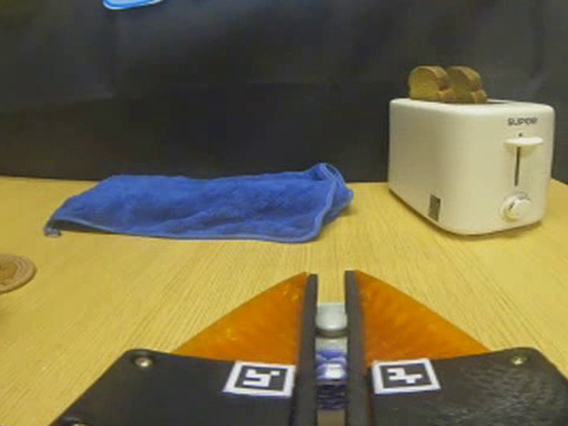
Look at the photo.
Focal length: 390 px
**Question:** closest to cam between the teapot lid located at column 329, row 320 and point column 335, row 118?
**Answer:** the teapot lid located at column 329, row 320

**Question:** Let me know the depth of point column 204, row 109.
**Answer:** around 54.2 cm

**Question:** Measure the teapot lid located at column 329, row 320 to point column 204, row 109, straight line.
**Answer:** around 49.8 cm

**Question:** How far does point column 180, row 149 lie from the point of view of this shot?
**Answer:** around 57.8 cm

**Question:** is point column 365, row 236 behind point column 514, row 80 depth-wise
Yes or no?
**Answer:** no

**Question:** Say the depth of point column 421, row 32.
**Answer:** around 47.5 cm

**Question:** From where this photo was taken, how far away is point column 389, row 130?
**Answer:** around 51.0 cm

